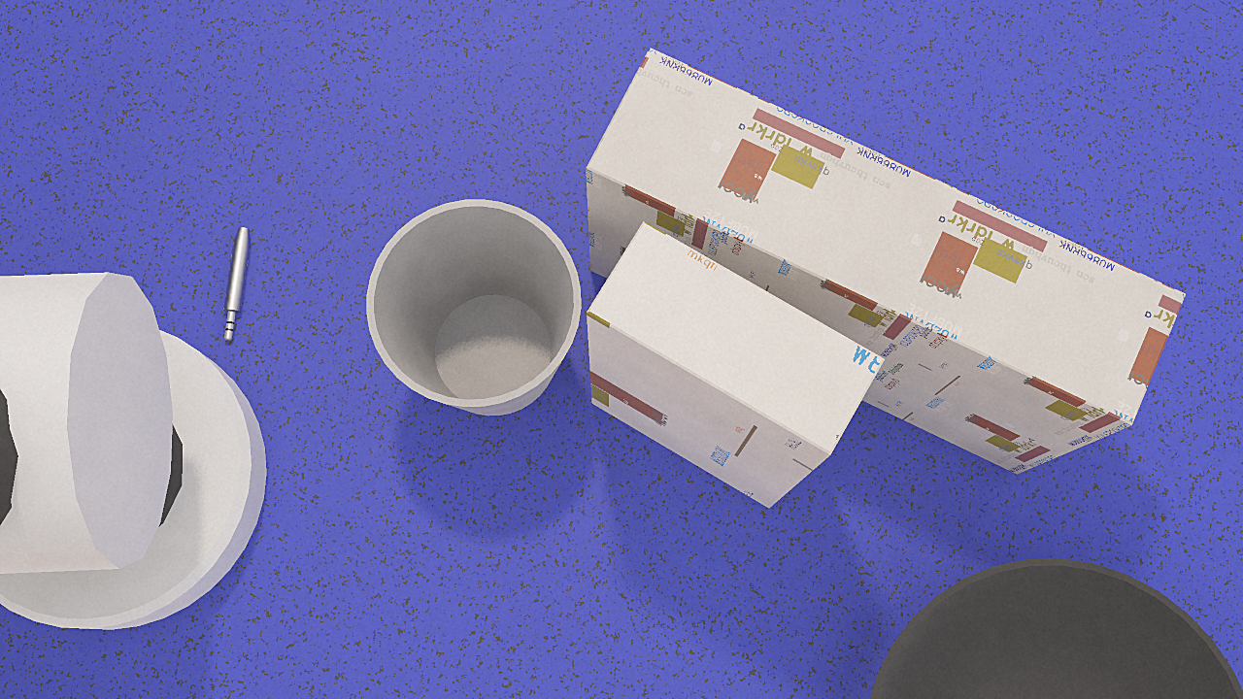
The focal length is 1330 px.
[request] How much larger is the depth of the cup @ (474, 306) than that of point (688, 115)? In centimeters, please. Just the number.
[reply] 12.4
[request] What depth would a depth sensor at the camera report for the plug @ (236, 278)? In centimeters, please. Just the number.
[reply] 63.1
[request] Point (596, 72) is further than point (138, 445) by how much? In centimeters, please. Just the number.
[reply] 18.5
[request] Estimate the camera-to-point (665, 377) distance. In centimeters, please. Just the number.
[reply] 48.1
